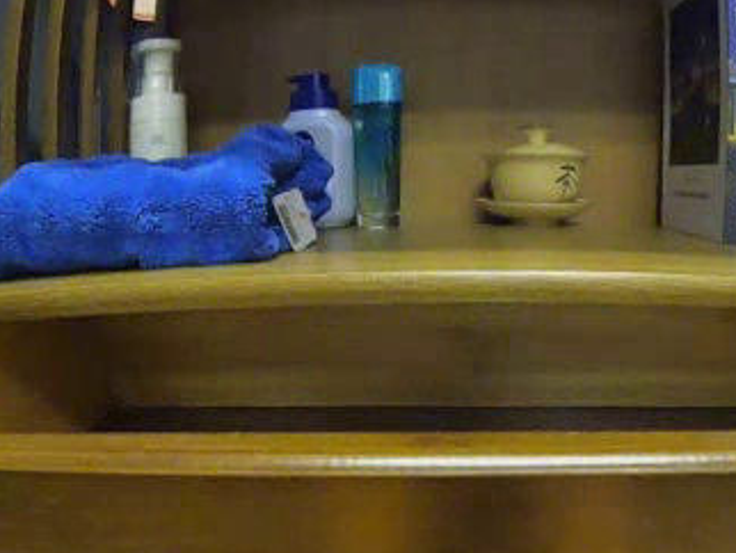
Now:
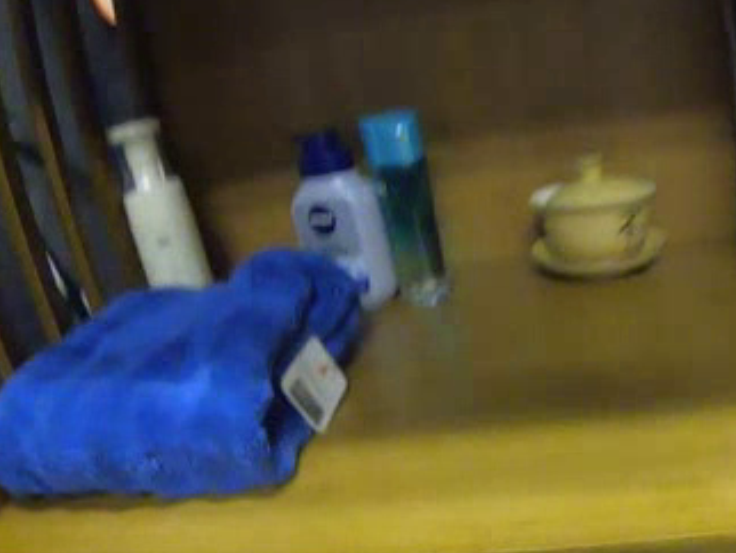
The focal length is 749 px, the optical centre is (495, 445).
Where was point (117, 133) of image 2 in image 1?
[145, 45]
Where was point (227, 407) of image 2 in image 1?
[238, 177]
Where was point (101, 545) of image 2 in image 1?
[72, 288]
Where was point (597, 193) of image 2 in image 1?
[541, 148]
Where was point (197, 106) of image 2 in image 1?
[208, 55]
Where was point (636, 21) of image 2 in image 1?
[589, 34]
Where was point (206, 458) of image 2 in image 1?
[208, 214]
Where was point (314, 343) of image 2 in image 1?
[297, 193]
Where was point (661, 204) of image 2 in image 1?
[592, 173]
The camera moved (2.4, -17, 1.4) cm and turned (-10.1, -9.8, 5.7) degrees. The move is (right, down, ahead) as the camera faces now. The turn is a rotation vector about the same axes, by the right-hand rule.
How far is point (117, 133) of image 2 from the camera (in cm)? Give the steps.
Match in image 1: (145, 45)
Lens distortion: too large to triangulate
Depth ≈ 42.0 cm
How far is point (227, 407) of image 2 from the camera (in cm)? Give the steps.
Match in image 1: (238, 177)
Lens distortion: too large to triangulate
Depth ≈ 29.4 cm
